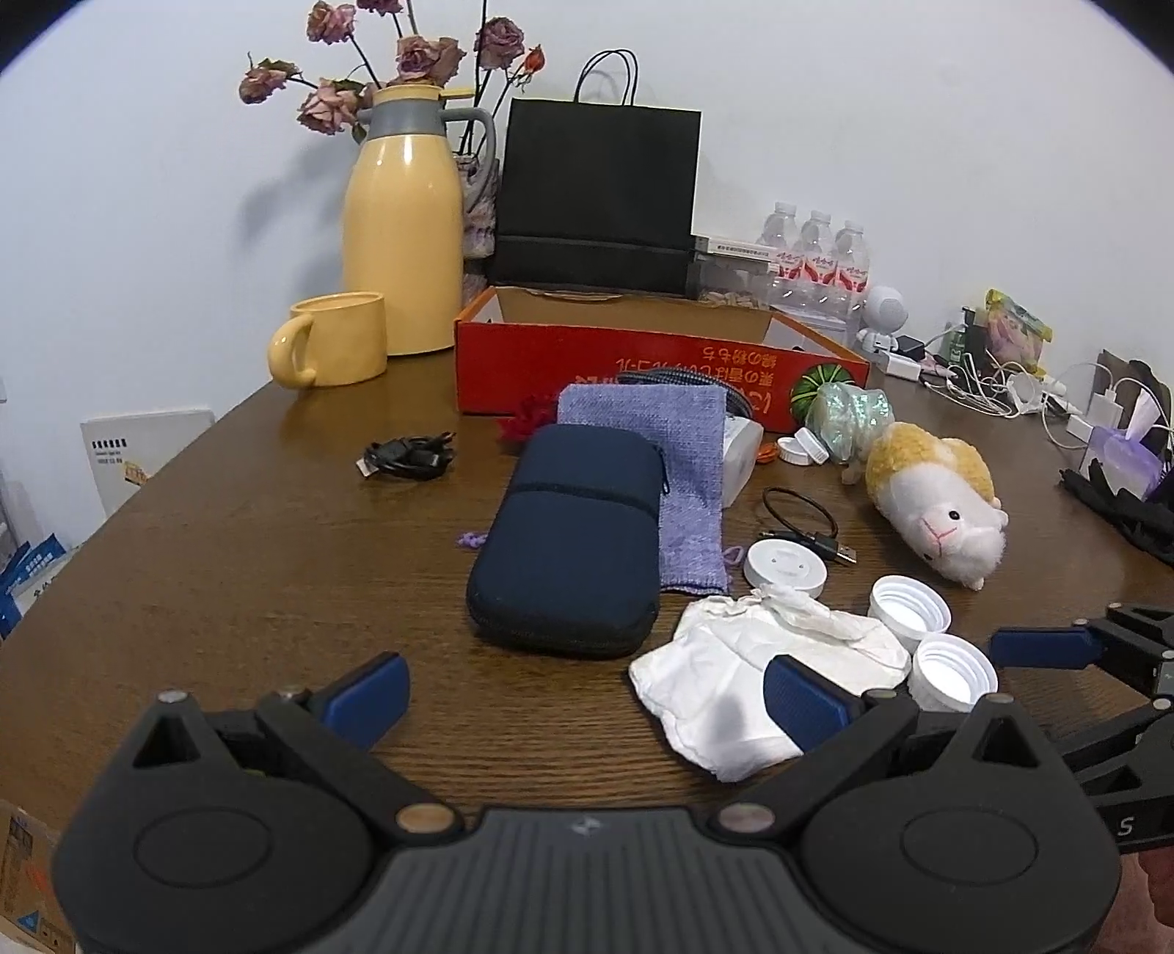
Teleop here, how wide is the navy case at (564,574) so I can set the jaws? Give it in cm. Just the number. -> 6.9
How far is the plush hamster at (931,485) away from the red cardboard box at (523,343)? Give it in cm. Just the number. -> 28.3
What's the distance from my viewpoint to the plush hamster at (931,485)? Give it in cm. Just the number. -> 26.1
